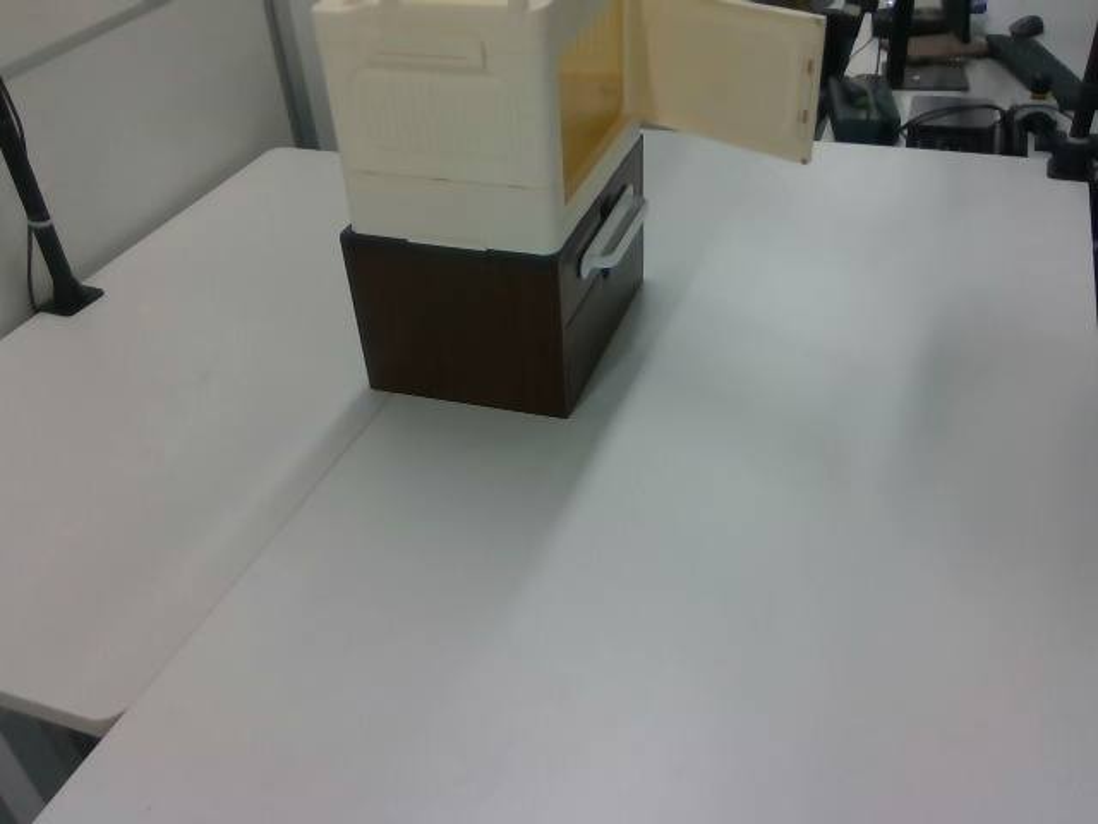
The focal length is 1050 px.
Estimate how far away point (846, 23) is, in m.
1.09
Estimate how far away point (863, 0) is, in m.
1.05
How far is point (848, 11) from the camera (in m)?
1.08
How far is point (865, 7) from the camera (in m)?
1.08
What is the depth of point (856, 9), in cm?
108.2
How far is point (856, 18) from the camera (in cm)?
108.0
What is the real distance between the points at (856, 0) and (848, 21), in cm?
2.9
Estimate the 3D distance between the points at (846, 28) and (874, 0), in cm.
10.0
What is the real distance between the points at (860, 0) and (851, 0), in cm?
1.6
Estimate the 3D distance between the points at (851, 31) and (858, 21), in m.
0.01
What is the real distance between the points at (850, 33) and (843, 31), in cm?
0.7
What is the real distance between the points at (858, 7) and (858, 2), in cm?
0.7
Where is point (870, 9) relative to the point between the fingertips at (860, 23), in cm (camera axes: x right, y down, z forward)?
2.0, -2.6, 2.9
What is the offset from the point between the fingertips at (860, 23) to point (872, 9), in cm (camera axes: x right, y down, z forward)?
2.2, -2.6, 2.8
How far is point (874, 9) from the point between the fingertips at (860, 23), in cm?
4.4
